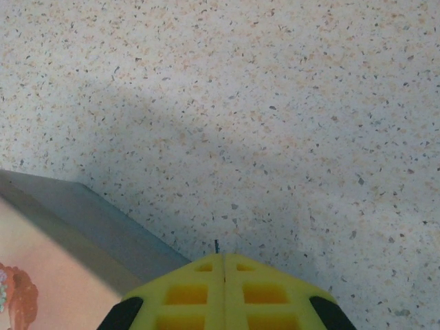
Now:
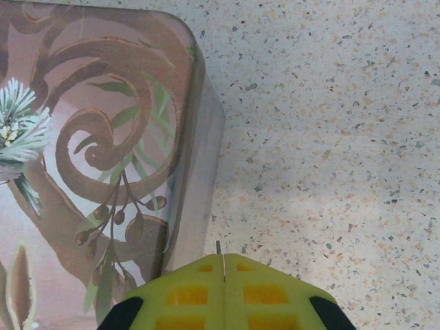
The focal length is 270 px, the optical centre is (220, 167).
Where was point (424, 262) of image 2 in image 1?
out of view
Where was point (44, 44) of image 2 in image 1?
out of view
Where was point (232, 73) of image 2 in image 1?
[381, 290]
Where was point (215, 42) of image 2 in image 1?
[366, 248]
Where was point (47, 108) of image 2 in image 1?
out of view
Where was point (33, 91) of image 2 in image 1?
out of view
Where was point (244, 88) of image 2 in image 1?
[393, 312]
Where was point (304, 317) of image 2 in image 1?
on the gripper
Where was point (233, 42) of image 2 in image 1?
[387, 254]
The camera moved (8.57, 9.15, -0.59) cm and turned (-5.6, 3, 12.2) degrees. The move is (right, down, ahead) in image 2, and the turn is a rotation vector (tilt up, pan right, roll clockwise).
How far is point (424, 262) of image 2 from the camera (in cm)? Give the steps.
Match in image 1: out of view, so can't triangulate
Estimated depth ~ 14.3 cm
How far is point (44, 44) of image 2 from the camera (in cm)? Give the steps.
Match in image 1: out of view, so can't triangulate
Estimated depth ~ 8.6 cm
